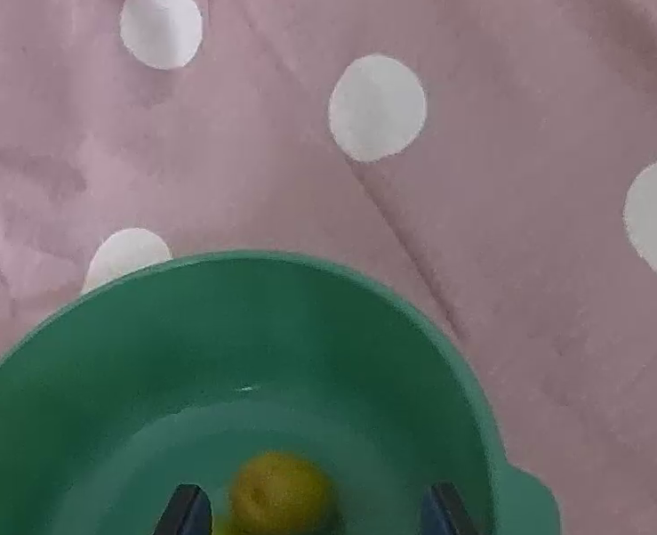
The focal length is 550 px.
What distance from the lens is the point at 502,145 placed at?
299 millimetres

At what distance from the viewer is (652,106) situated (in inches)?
10.24

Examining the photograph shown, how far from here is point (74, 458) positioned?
219 mm

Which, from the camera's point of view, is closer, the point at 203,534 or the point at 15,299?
the point at 203,534

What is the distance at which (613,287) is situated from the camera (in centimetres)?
25.3

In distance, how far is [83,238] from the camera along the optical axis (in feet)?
1.206

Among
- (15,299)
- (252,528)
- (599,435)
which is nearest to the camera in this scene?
(252,528)

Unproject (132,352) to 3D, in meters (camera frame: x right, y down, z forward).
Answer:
(-0.086, 0.036, 0.228)

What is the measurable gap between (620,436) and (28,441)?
0.862ft

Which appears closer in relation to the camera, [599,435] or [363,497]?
[363,497]

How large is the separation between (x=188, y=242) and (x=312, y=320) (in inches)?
6.88

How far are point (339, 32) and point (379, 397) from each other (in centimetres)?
24.7

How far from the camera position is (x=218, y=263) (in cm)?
21.4

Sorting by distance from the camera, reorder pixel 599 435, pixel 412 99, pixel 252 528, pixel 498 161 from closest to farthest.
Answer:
1. pixel 252 528
2. pixel 599 435
3. pixel 498 161
4. pixel 412 99

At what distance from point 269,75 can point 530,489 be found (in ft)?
1.048

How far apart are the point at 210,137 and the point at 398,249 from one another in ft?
0.525

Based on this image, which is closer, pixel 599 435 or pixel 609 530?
pixel 609 530

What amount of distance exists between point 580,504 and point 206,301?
7.18 inches

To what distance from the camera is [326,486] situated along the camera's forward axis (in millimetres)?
182

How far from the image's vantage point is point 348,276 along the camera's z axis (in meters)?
0.189

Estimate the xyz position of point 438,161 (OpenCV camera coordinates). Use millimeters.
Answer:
(64, -63, 313)

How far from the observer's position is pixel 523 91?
11.67 inches

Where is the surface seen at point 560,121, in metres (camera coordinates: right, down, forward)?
(0.130, -0.087, 0.286)
